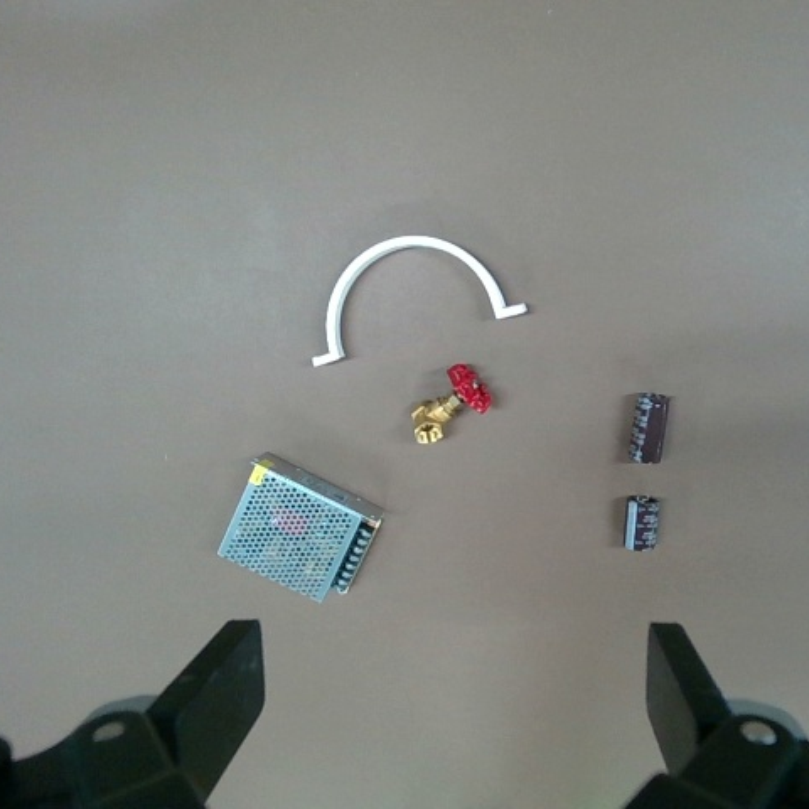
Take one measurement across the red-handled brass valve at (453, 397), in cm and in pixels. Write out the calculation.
Real span ~ 7.4 cm
Endpoints: (414, 423), (481, 381)
Span in the image = sqrt((481 - 414)**2 + (423 - 381)**2) = 79 px
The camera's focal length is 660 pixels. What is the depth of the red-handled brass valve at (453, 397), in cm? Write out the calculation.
Distance = focal length * real span / span in the image = 660 * 7.4 / 79 = 61.8 cm
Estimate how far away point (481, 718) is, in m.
0.676
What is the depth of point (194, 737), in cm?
11.8
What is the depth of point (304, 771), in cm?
69.3
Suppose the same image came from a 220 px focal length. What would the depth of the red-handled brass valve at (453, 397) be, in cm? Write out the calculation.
Distance = focal length * real span / span in the image = 220 * 7.4 / 79 = 20.6 cm
